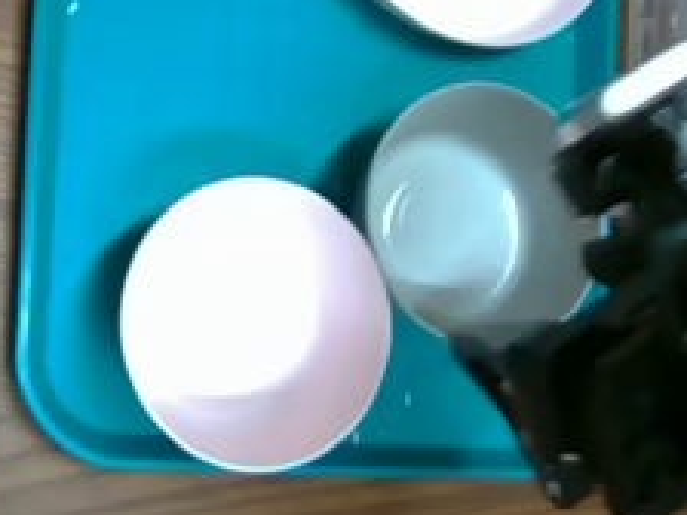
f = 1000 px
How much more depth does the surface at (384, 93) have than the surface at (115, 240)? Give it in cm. 7.4 cm
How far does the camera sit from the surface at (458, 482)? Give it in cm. 50.2 cm
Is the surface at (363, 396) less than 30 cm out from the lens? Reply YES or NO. NO
